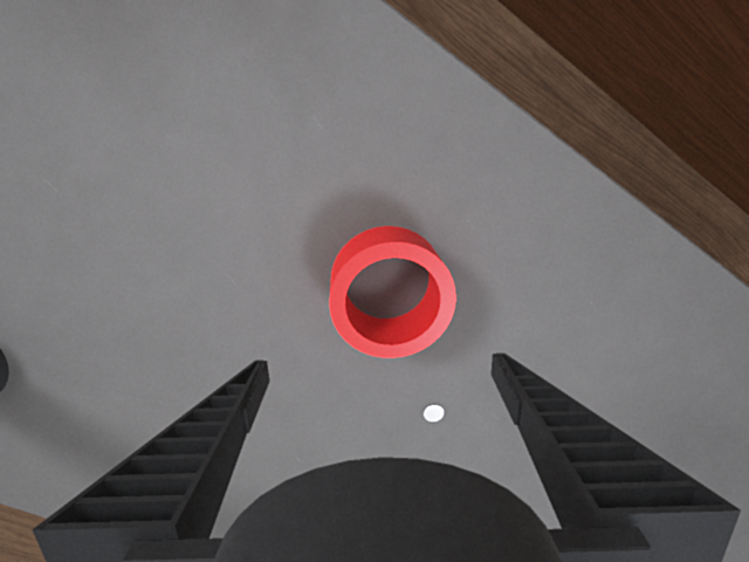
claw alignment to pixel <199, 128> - Left by 5.3 in / up by 3.8 in
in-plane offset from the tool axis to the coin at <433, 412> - Right by 2.3 in / down by 7.0 in
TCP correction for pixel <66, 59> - Left by 8.6 in / up by 5.6 in
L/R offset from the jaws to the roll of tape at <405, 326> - Right by 1.0 in
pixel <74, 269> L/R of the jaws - Left
